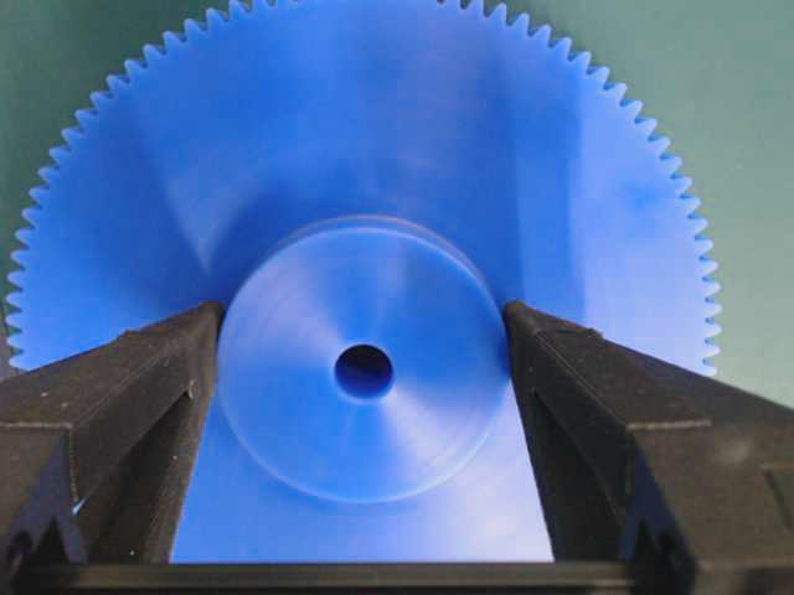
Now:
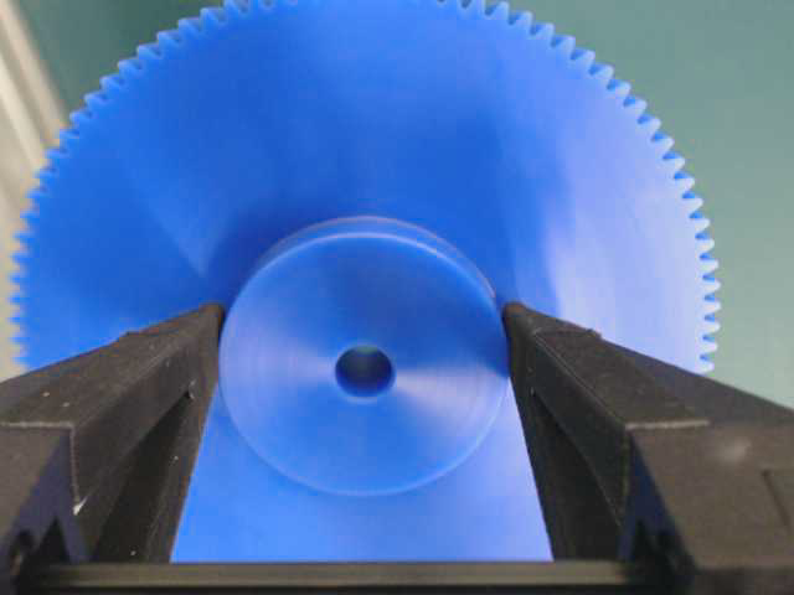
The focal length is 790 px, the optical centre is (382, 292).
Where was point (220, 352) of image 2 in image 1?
moved
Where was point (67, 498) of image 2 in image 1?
on the gripper
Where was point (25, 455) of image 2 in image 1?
on the gripper
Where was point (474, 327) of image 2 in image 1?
moved
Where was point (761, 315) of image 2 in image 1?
[774, 231]
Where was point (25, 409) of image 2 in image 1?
on the gripper
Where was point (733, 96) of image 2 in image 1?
out of view
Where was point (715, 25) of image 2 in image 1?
out of view
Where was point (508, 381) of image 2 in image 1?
moved
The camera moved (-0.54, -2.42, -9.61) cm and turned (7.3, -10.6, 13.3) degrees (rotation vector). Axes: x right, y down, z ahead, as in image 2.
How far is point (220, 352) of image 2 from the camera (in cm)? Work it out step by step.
Same point in image 1: it moved, so can't triangulate
Estimated depth ≈ 15.6 cm
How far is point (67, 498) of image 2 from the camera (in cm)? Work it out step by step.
Same point in image 1: it moves with the camera, so can't triangulate
Estimated depth ≈ 9.4 cm
